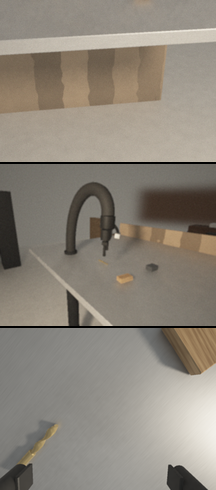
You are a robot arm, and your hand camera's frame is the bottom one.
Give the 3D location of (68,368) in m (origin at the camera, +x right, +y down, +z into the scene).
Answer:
(-0.047, -0.048, 0.171)

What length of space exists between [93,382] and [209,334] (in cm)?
13.4

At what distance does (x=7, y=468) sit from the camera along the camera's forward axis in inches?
7.48

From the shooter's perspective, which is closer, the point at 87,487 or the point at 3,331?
the point at 3,331

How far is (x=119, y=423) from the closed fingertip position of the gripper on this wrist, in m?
0.096

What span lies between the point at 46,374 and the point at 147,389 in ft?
0.405

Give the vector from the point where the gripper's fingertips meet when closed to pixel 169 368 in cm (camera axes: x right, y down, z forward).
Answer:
(7.8, -9.1, 8.2)

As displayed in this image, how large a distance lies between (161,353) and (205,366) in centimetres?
4.8

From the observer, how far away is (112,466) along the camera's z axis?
19.3cm

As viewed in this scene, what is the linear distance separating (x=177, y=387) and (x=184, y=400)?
20 millimetres

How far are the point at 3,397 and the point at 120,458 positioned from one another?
6.52 inches

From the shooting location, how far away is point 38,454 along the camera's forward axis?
0.188 metres

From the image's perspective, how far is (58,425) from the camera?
0.182 meters

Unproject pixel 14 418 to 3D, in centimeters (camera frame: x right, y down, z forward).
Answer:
(-11.7, 1.2, 18.0)

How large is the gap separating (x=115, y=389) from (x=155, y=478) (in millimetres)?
133

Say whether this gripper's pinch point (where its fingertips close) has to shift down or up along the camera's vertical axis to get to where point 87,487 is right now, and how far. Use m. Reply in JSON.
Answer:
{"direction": "down", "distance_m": 0.066}

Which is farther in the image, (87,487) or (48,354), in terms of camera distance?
(87,487)

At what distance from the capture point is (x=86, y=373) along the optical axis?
17.3 cm

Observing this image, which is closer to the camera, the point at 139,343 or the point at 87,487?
the point at 139,343

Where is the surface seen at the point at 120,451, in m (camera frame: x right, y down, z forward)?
(0.017, 0.056, 0.190)

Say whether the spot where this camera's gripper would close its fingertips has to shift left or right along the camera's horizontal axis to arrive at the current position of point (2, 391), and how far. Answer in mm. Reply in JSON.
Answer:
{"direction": "left", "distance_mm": 124}

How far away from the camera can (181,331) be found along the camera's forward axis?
0.148 meters

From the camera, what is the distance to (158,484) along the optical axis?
0.655 feet

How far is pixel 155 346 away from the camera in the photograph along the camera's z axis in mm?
170

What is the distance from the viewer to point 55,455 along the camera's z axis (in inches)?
7.44
